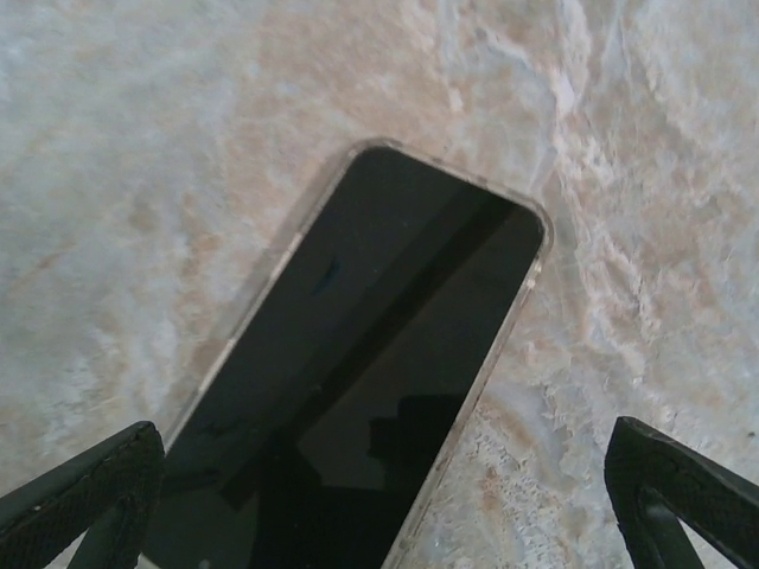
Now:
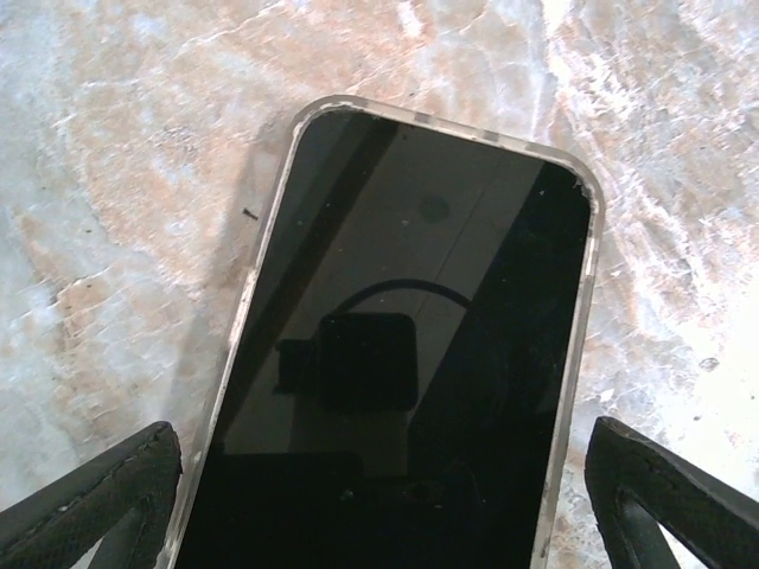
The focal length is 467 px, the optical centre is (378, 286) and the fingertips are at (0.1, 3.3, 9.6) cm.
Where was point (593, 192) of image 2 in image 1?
[547, 230]
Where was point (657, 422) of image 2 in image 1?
[587, 415]
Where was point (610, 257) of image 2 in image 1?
[572, 283]
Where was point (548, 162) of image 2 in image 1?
[518, 206]
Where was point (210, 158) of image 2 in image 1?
[302, 172]
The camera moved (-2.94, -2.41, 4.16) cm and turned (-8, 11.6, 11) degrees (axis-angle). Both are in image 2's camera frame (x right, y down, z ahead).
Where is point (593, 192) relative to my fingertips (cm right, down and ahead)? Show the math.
Match in image 1: (547, 230)
Lens distortion: small
Corrected for the turn = (547, 230) rotated by (8, -11.6, -11) degrees = (430, 145)
Disparity in x = 430 − 593 = -163 px
Pixels from centre = 430 − 378 = 52 px
Depth = (focal length × move right − pixels from centre × move ahead) / disparity = (467 × (-2.94) − 52 × 4.16) / (-163) = (-1372.98 − 216.32) / (-163) = -1589.3 / (-163) = 9.8 cm
Right of the camera = (x − centre x) × depth / focal length = (593 − 378) × 9.8 / 467 = 4.5 cm
Down from the camera = (y − centre y) × depth / focal length = (192 − 286) × 9.8 / 467 = -2.0 cm
Offset = (right, down, depth) − fingertips = (4.5, -2.0, 9.8) − (0.1, 3.3, 9.6) = (4.4, -5.3, 0.2) cm
Between the fingers? no
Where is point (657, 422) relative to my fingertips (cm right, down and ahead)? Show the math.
Match in image 1: (587, 415)
Lens distortion: small
Corrected for the turn = (587, 415) rotated by (8, -11.6, -11) degrees = (491, 311)
Disparity in x = 491 − 657 = -166 px
Pixels from centre = 491 − 378 = 113 px
Depth = (focal length × move right − pixels from centre × move ahead) / disparity = (467 × (-2.94) − 113 × 4.16) / (-166) = (-1372.98 − 470.08) / (-166) = -1843.06 / (-166) = 11.1 cm
Right of the camera = (x − centre x) × depth / focal length = (657 − 378) × 11.1 / 467 = 6.6 cm
Down from the camera = (y − centre y) × depth / focal length = (422 − 286) × 11.1 / 467 = 3.2 cm
Offset = (right, down, depth) − fingertips = (6.6, 3.2, 11.1) − (0.1, 3.3, 9.6) = (6.5, -0.1, 1.5) cm
Between the fingers? no
